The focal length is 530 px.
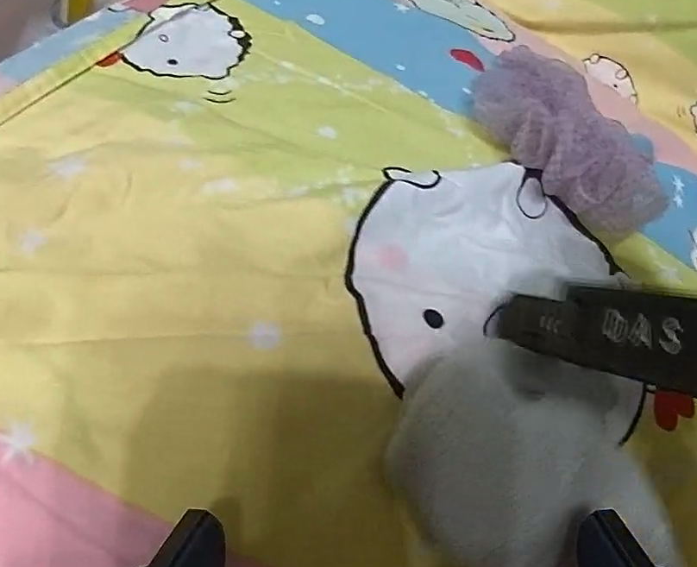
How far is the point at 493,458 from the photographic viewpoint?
12.7 cm

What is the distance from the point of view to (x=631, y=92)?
0.465m

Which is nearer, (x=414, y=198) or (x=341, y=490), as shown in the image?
(x=341, y=490)

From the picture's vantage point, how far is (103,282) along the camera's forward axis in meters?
0.146

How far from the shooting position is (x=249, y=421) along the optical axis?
0.139 meters

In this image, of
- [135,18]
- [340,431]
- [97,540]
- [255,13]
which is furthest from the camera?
[255,13]

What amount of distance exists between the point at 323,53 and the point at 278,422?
0.200m

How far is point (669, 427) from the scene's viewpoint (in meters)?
0.200

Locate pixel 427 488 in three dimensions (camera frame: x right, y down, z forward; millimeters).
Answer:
(20, 53, 130)

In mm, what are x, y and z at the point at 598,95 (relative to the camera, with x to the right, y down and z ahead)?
(204, -167, 397)

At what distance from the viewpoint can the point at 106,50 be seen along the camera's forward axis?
8.06 inches

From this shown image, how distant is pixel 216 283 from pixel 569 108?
19.8cm

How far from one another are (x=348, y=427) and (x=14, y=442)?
0.093 meters

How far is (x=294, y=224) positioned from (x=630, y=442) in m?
0.157

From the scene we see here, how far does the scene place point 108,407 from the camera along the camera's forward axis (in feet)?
0.414

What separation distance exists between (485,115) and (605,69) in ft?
1.050

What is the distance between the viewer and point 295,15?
10.92 inches

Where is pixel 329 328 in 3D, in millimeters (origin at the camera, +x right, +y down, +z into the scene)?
(-6, 14, 167)

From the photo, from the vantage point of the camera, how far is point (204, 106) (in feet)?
0.675

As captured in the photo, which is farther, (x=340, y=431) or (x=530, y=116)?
(x=530, y=116)

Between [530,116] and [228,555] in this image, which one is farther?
[530,116]

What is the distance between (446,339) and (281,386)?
63mm

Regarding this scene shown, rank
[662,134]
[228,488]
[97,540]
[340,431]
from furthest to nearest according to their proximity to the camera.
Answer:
1. [662,134]
2. [340,431]
3. [228,488]
4. [97,540]
